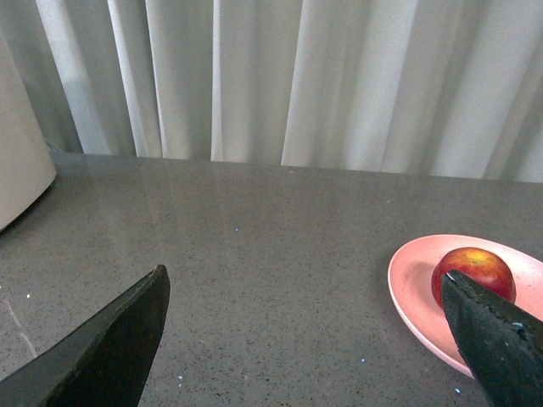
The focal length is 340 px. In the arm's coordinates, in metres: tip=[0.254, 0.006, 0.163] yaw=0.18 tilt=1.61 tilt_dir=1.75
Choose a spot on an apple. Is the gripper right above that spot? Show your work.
Apple: pixel (476, 267)
Where the gripper would land: below the picture
Gap right in the picture ≈ 0.212 m
Gap up in the picture ≈ 0.204 m
Picture right, in the arm's axes = (cos(yaw), sin(yaw)) = (cos(0.18), sin(0.18)) = (0.984, 0.179)
Picture up, in the arm's axes = (-sin(yaw), cos(yaw)) = (-0.179, 0.984)
Move = gap right · picture right + gap up · picture up = 0.212 · (0.984, 0.179) + 0.204 · (-0.179, 0.984) = (0.172, 0.239) m
New position = tip + move = (0.254, 0.006) + (0.172, 0.239) = (0.426, 0.245) m
Distance to move = √(0.172² + 0.239²) = 0.294 m
Lined up (within 0.02 m)? 0.294 ≥ 0.02, so no
